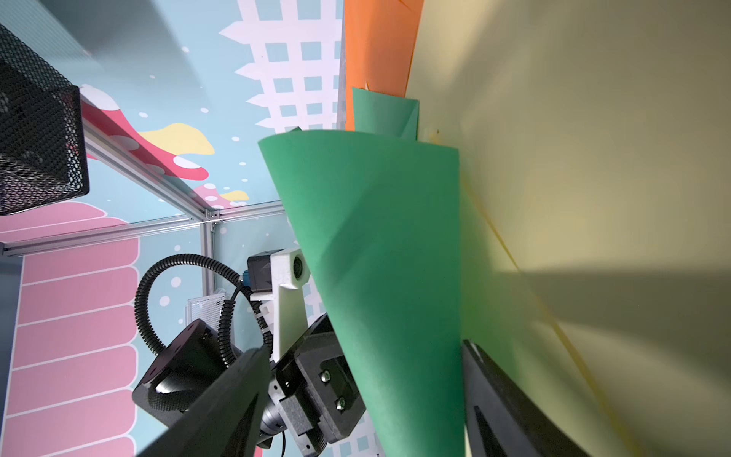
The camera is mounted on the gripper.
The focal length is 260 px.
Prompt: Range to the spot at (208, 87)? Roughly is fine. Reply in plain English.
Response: The depth is 43 centimeters.

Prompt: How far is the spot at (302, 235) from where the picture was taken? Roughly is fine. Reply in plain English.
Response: Depth: 11 centimeters.

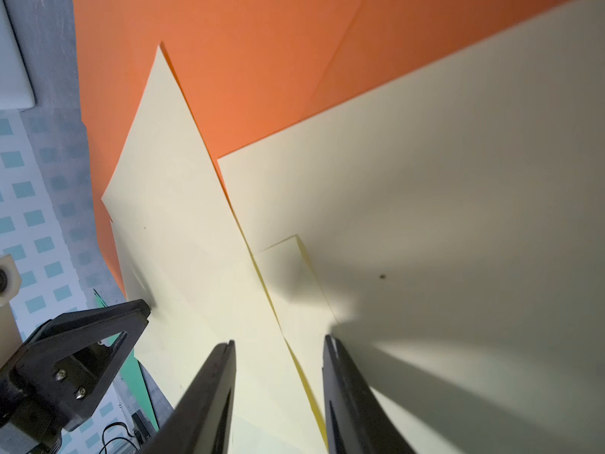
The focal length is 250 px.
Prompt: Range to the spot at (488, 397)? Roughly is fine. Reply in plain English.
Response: The depth is 7 centimeters.

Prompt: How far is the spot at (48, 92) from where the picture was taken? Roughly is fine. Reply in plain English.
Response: Depth: 25 centimeters.

